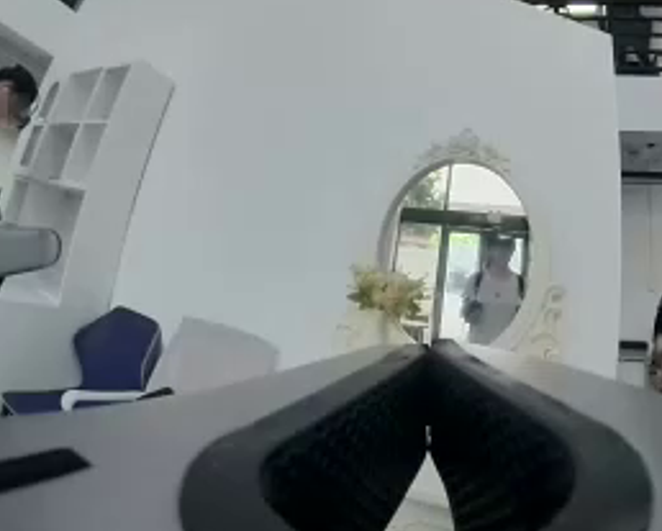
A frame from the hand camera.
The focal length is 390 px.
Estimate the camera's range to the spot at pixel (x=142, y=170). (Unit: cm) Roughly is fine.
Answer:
Around 183 centimeters
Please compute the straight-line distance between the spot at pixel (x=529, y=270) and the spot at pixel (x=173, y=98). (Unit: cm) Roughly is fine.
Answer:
Around 178 centimeters
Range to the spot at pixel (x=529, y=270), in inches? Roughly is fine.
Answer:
Around 38 inches
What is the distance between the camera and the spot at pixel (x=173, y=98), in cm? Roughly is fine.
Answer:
Around 181 centimeters
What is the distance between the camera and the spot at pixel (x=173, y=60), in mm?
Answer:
Around 1883 millimeters
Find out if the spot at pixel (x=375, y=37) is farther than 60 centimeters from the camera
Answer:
Yep
